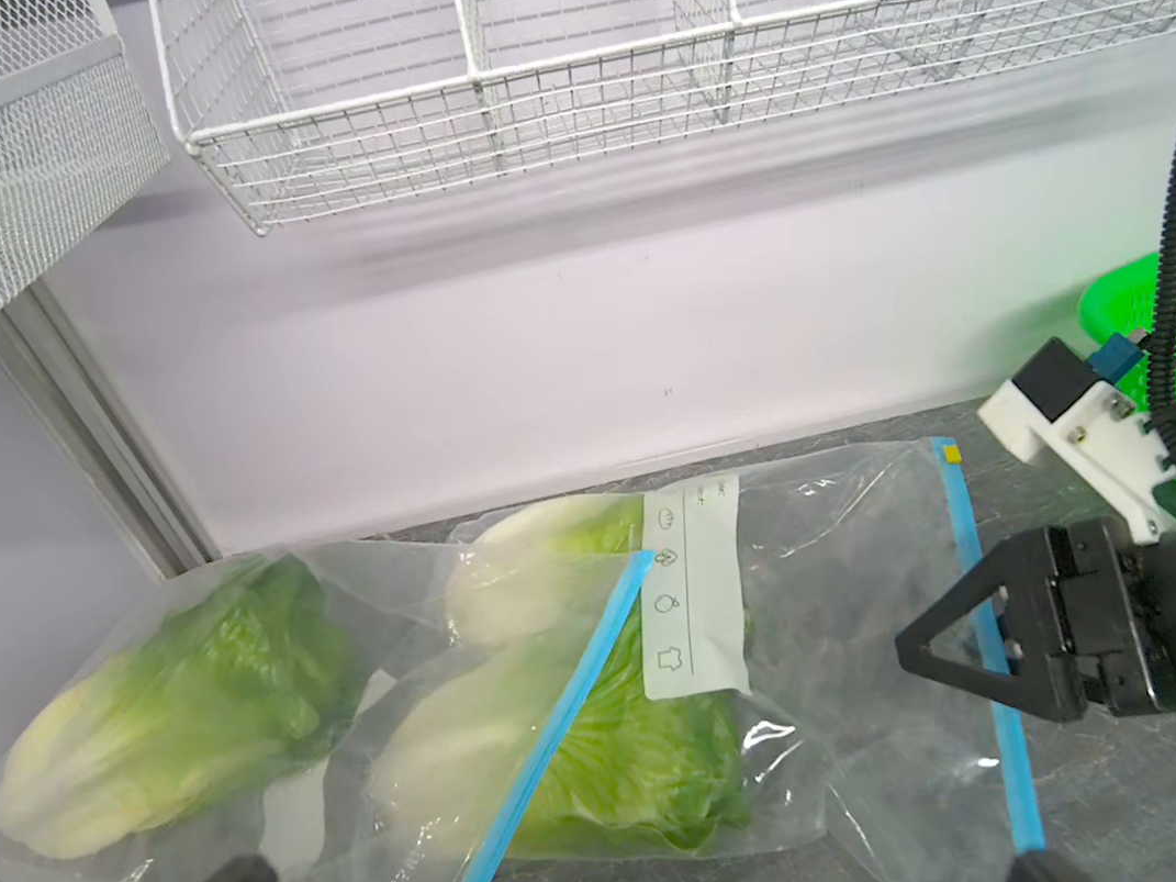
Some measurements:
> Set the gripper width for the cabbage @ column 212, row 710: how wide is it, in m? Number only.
0.091
